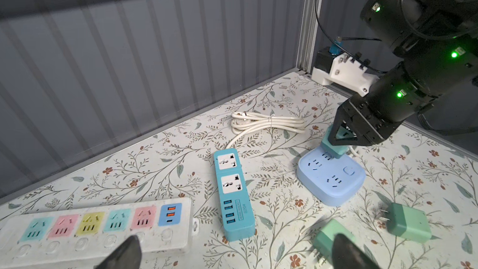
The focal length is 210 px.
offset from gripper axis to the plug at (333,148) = Right by 18 centimetres, then down by 11 centimetres
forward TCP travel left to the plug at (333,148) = 25 centimetres
